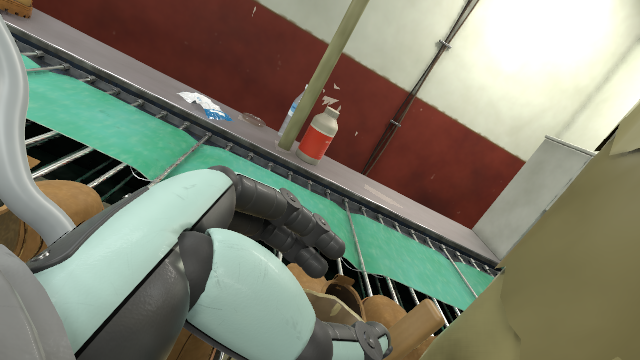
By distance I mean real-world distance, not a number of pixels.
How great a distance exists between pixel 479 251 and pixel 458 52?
1.625 metres

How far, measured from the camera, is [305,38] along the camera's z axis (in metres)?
2.313

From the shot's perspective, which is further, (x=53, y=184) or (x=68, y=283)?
(x=53, y=184)

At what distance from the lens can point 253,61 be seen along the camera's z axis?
2.354 metres

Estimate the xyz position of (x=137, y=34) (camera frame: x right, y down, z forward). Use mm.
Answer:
(-1248, -995, 2251)

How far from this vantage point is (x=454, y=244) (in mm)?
1343

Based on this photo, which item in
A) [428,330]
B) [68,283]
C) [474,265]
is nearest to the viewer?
[68,283]

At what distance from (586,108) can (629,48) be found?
492mm

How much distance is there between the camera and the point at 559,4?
2.311 metres

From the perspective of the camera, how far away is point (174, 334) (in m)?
0.063

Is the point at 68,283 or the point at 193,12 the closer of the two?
the point at 68,283

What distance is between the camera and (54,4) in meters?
2.159

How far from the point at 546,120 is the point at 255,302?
318.4cm

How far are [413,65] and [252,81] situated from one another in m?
1.187

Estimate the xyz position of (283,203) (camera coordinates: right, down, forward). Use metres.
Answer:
(-0.016, 0.010, 0.144)

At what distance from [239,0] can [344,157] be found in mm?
1341

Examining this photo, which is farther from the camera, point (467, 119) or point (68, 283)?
point (467, 119)

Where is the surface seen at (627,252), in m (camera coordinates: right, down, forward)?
(0.125, 0.030, 0.134)

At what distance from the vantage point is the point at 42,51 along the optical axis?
1.000m

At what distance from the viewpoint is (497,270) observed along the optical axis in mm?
1412

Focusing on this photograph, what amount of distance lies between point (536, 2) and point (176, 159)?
2.654m

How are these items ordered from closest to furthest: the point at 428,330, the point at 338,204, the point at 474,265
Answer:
the point at 428,330 < the point at 338,204 < the point at 474,265

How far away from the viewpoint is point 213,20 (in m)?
2.241
